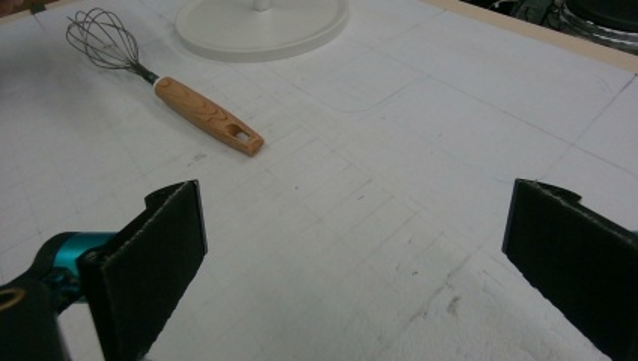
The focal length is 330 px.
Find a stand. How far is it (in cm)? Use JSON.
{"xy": [264, 30], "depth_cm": 36.0}
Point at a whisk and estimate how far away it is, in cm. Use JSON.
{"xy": [161, 83], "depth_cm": 28.2}
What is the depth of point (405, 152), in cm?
24.2
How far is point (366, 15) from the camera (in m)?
0.393
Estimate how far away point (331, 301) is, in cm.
17.5
